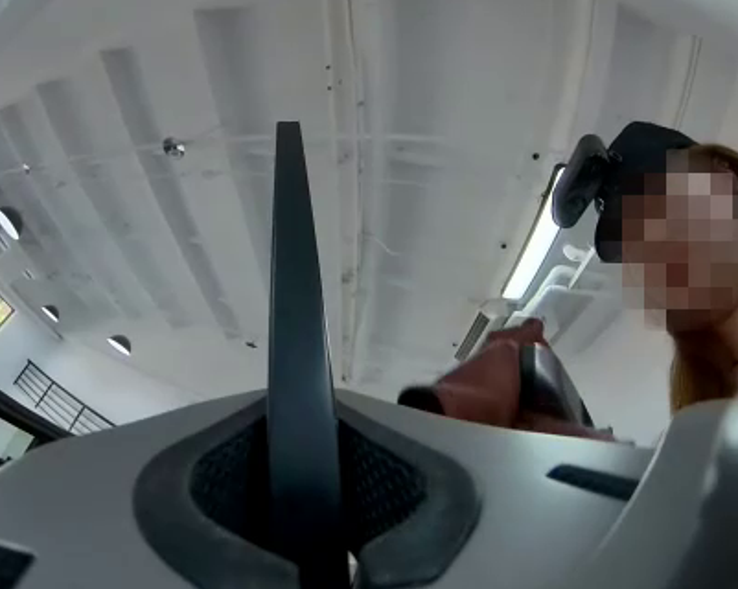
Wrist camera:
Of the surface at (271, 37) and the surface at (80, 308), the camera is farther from the surface at (80, 308).
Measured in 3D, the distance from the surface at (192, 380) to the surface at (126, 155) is 4.65 m.
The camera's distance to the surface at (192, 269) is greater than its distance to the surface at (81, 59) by 2.43 m.
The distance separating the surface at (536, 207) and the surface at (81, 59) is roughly 5.28 m.
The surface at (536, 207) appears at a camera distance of 2.48 m.
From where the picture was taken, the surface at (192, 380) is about 5.13 m away.
